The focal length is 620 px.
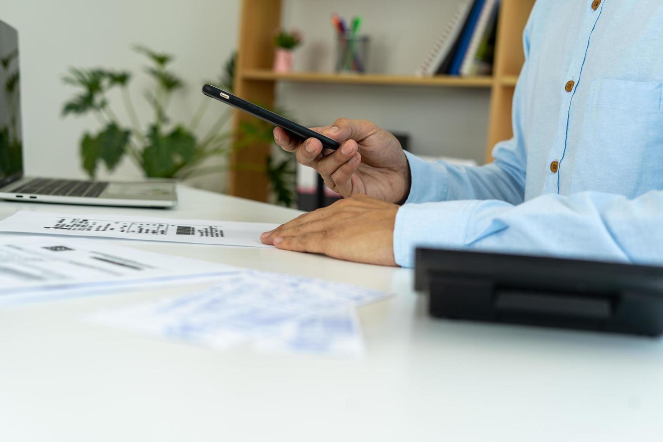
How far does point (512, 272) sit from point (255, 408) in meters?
0.19

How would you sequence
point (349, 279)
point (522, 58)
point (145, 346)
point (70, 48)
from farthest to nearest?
point (70, 48)
point (522, 58)
point (349, 279)
point (145, 346)

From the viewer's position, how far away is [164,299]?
17.0 inches

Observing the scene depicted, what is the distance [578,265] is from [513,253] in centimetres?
5

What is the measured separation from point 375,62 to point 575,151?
1.94 m

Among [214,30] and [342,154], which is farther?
[214,30]

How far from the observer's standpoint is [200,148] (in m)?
2.89

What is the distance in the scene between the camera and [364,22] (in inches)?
112

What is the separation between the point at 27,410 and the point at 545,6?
1228 millimetres

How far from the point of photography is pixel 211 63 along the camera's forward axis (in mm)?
3227

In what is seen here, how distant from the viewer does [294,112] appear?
310 cm

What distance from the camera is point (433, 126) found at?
2783 millimetres

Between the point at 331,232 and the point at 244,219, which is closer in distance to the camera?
the point at 331,232

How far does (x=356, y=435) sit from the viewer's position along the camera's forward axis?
30cm

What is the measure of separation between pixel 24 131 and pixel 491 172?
211cm

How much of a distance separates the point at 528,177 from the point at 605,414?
0.88 metres

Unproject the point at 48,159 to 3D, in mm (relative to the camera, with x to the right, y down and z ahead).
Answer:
(-1208, -261, 2652)

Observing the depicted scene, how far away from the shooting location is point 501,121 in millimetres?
2266

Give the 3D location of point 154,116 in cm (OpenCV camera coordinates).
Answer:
(-87, -52, 306)

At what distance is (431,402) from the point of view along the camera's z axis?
328 mm

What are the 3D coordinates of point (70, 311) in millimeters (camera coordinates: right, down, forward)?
(-181, 63, 432)

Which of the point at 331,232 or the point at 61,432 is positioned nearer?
the point at 61,432

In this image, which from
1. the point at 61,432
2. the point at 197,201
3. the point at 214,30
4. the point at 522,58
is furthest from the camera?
the point at 214,30
